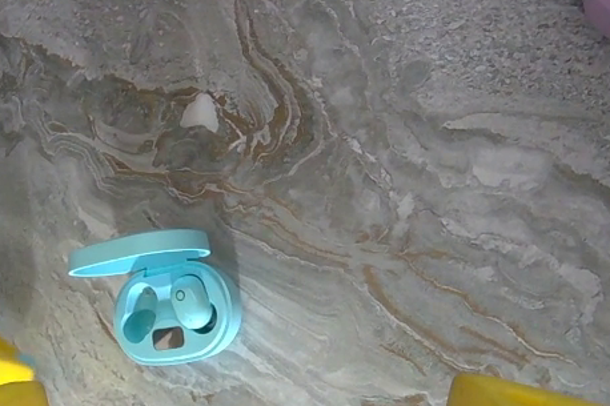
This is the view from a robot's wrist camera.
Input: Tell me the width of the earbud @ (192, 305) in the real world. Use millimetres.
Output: 14 mm
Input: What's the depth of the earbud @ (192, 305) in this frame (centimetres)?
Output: 20.5 cm
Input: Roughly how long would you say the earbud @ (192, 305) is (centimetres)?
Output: 2.1 cm
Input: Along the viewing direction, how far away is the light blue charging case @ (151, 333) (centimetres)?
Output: 21.7 cm
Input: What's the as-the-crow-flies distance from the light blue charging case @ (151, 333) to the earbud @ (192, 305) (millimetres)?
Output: 26 mm
